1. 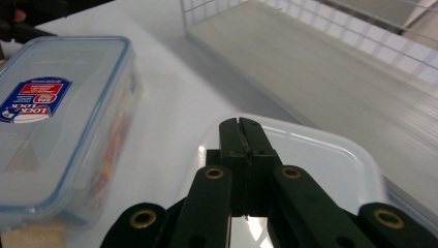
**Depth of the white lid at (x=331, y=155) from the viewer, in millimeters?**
227 millimetres

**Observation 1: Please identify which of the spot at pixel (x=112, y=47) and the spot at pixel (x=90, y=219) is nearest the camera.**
the spot at pixel (x=90, y=219)

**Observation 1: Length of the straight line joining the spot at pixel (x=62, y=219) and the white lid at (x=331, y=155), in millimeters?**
246 millimetres

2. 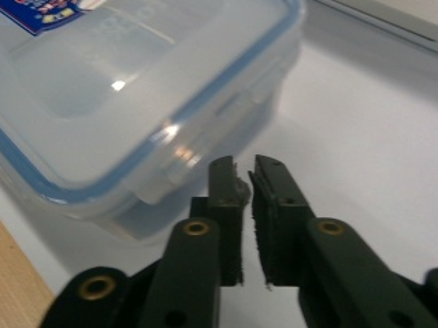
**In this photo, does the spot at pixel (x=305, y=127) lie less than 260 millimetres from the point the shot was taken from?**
yes

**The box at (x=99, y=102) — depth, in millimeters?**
98 millimetres

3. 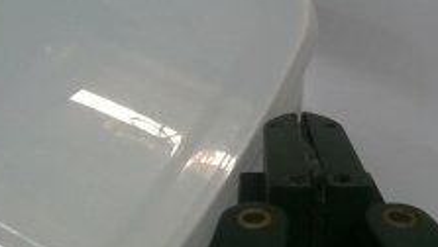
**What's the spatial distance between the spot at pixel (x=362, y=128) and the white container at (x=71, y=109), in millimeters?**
121 millimetres

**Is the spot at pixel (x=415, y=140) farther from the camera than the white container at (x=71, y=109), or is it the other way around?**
the white container at (x=71, y=109)

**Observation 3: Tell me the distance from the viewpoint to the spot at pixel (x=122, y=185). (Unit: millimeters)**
168 millimetres

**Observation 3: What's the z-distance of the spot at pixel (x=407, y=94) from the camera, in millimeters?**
165 millimetres

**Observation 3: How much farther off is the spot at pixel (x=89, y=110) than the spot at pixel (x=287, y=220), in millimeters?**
115 millimetres

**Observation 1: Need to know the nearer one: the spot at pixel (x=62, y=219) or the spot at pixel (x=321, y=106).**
the spot at pixel (x=62, y=219)

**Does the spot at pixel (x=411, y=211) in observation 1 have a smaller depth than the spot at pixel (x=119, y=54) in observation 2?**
no

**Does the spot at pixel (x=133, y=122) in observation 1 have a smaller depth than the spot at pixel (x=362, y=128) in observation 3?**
no

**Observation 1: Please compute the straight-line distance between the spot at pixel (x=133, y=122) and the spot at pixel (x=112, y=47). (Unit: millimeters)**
85 millimetres

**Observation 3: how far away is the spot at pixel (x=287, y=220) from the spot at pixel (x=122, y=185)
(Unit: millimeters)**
108 millimetres

